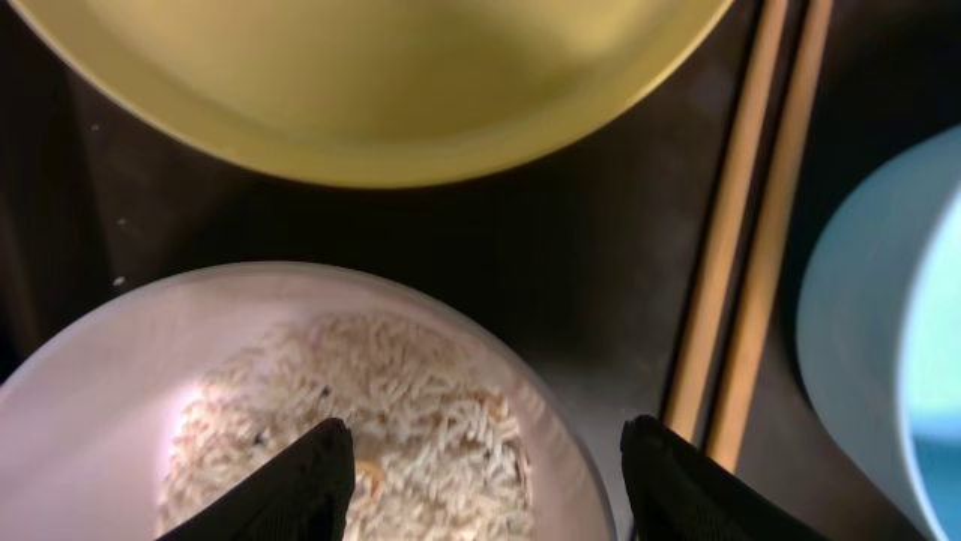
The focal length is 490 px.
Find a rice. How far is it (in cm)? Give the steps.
Location: (368, 368)
Opposite edges: (182, 426), (517, 426)
Span in the image = 517 - 182 = 335 px
Actual span: about 8.6 cm
Depth = focal length * actual span / span in the image = 490 * 8.6 / 335 = 12.6 cm
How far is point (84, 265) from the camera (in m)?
0.123
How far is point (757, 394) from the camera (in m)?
0.134
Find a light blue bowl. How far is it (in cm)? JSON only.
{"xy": [879, 310], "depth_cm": 9.3}
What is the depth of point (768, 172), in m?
0.128
